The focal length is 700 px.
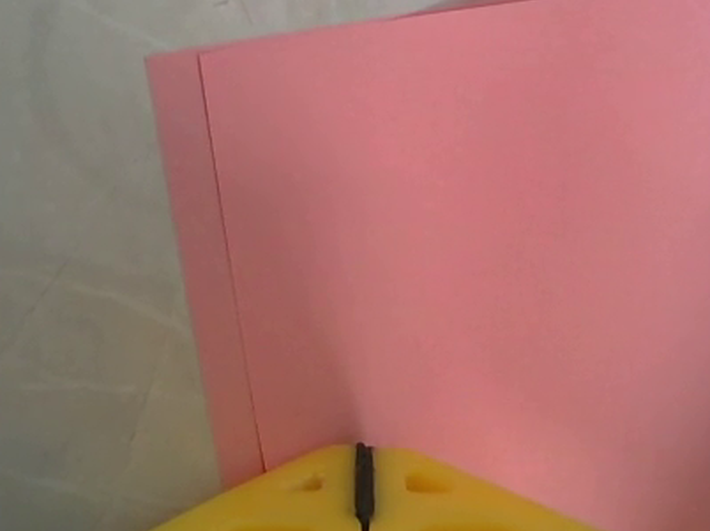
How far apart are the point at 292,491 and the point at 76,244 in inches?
1.43

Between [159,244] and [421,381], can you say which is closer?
[159,244]

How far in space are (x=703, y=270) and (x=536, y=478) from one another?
4.2 centimetres

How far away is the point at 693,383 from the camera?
0.12 metres

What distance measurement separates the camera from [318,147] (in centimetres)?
7.5

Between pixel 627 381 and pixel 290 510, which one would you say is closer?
pixel 290 510

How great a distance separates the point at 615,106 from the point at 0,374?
0.262 ft

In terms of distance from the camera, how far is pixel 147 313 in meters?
0.07

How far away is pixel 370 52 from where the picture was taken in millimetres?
75

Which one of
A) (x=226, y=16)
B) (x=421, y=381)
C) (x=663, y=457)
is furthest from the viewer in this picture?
(x=663, y=457)

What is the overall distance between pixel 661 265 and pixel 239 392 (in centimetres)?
6.7

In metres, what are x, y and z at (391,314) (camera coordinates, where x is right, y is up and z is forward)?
(0.004, -0.006, 0.086)

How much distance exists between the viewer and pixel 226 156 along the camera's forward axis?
0.226 ft

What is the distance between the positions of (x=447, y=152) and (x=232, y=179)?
2.7 cm

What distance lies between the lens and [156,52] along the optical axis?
6.2 centimetres

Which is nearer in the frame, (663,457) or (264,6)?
(264,6)

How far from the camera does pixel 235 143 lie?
6.9 centimetres

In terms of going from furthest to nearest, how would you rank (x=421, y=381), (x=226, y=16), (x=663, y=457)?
(x=663, y=457), (x=421, y=381), (x=226, y=16)

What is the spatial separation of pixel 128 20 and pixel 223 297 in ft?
0.10

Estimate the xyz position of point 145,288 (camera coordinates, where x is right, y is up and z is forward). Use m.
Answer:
(-0.020, -0.002, 0.068)

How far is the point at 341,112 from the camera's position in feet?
0.25

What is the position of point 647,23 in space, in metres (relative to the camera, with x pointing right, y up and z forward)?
(0.040, 0.033, 0.091)

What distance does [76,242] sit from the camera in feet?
0.20
